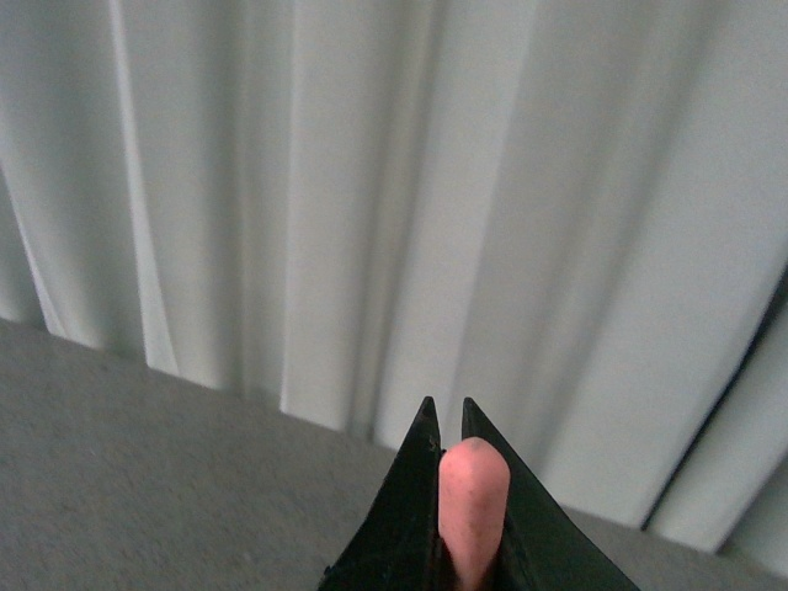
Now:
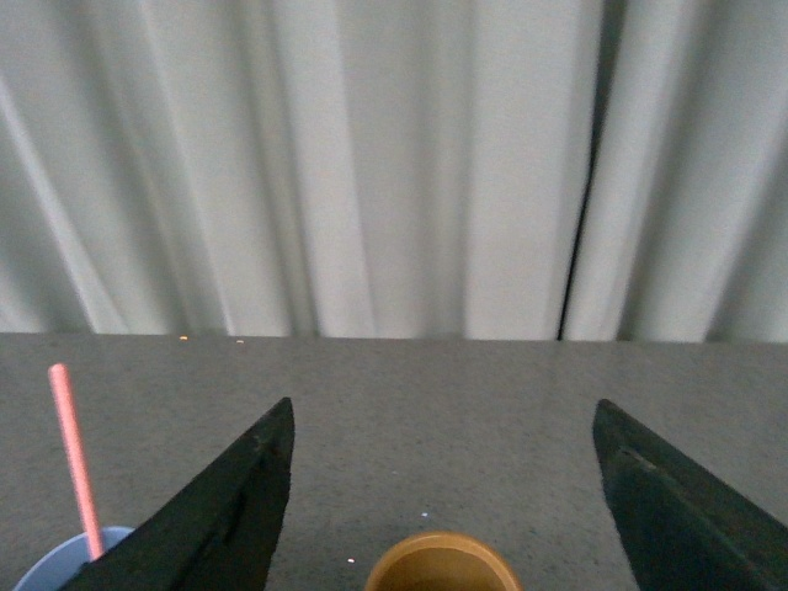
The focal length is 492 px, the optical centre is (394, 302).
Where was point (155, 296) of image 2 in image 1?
[216, 348]
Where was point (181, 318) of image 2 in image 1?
[235, 372]
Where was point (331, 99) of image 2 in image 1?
[468, 216]
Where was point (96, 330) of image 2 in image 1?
[148, 362]
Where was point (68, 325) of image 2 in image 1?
[123, 346]
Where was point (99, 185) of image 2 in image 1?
[193, 231]
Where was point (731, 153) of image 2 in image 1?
out of view
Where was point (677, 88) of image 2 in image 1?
out of view
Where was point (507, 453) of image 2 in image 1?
out of view
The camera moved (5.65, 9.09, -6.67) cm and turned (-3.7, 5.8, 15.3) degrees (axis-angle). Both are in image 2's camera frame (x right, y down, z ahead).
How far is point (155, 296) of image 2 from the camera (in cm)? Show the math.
Match in image 1: (216, 348)
Lens distortion: small
Without the rotation = (216, 348) rotated by (3.7, -5.8, -15.3) degrees = (175, 371)
Parallax in y = 371 − 296 = 75 px
Pixels from centre = 371 − 302 = 69 px
Depth = (focal length × move down − pixels from centre × move ahead) / parallax = (492 × 9.09 − 69 × (-6.67)) / 75 = (4472.28 − (-460.23)) / 75 = 4932.51 / 75 = 65.8 cm
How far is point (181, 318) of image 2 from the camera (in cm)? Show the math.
Match in image 1: (235, 372)
Lens distortion: small
Without the rotation = (235, 372) rotated by (3.7, -5.8, -15.3) degrees = (201, 389)
Parallax in y = 389 − 318 = 71 px
Pixels from centre = 389 − 302 = 87 px
Depth = (focal length × move down − pixels from centre × move ahead) / parallax = (492 × 9.09 − 87 × (-6.67)) / 71 = (4472.28 − (-580.29)) / 71 = 5052.57 / 71 = 71.2 cm
